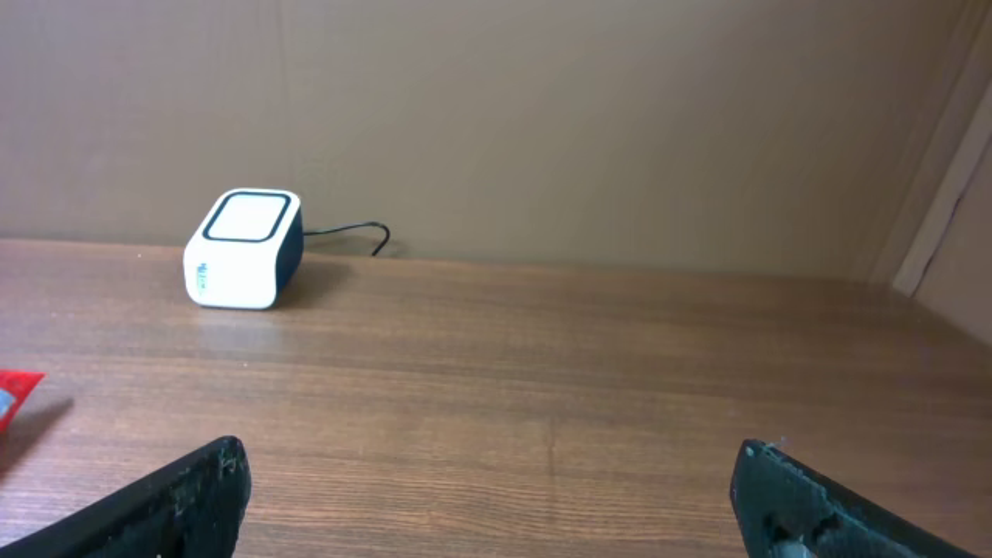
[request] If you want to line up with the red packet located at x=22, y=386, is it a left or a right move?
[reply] Left
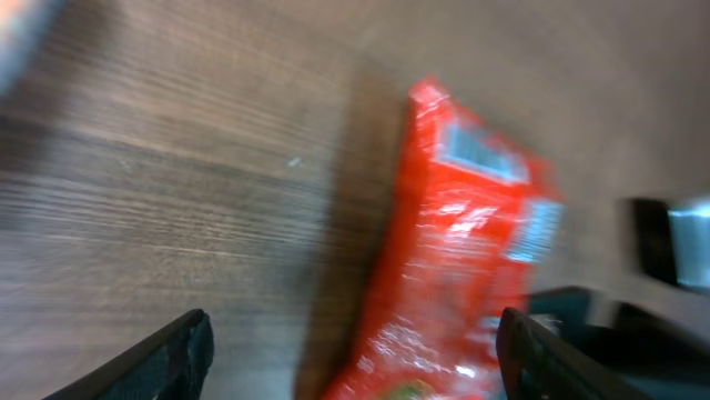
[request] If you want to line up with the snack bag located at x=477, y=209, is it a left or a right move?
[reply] Right
